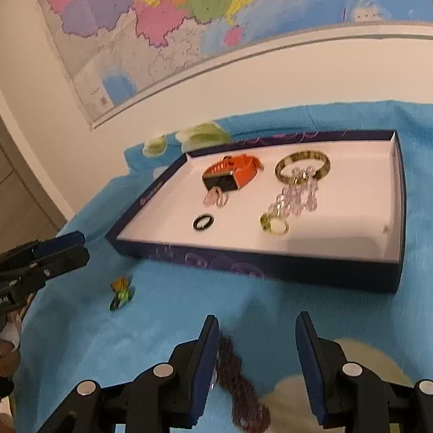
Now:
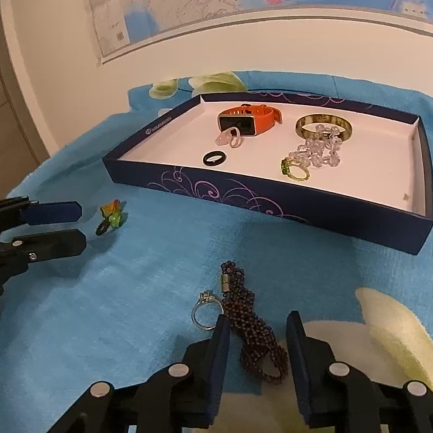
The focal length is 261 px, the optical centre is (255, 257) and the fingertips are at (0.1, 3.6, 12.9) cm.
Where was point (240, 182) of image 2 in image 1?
[223, 254]
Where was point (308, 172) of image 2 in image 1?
[287, 224]
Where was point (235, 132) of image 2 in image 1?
[218, 192]
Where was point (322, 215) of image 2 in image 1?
[298, 273]
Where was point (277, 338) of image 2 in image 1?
[261, 396]
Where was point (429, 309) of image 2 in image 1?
[409, 350]
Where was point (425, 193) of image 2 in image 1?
[401, 225]
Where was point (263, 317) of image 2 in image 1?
[248, 378]
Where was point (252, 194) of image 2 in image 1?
[235, 261]
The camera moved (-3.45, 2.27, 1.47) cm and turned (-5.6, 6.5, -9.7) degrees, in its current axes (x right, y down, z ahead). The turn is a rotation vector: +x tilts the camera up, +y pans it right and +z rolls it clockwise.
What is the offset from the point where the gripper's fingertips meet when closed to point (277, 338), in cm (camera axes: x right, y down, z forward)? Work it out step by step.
Match in image 1: (261, 396)
Lens distortion: significant, but it mostly cancels in the depth
Corrected for the turn = (261, 396) rotated by (5.6, -6.5, 9.7) degrees = (211, 363)
Shift in x = 211 − 277 = -66 px
Pixels from centre = 211 − 255 = -44 px
Depth = (focal length × move right − pixels from centre × move ahead) ÷ shift = (261 × (-3.45) − (-44) × 1.47) ÷ (-66) = (-900.45 − (-64.68)) ÷ (-66) = -835.77 ÷ (-66) = 12.7 cm
Right of the camera ≈ 1.1 cm
Down from the camera ≈ 4.1 cm
From the fingertips = (right, down, depth) − fingertips = (1.1, 4.1, 12.7) − (0.1, 3.6, 12.9) = (1.0, 0.5, -0.2) cm
Between the fingers? yes
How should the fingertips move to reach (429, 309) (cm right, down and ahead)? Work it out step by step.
Match in image 1: (409, 350)
Lens distortion: too large to triangulate
Estimated depth ≈ 11.9 cm
Right of the camera ≈ 9.6 cm
Down from the camera ≈ 2.9 cm
From the fingertips = (right, down, depth) − fingertips = (9.6, 2.9, 11.9) − (0.1, 3.6, 12.9) = (9.5, -0.7, -1.0) cm
Between the fingers? no
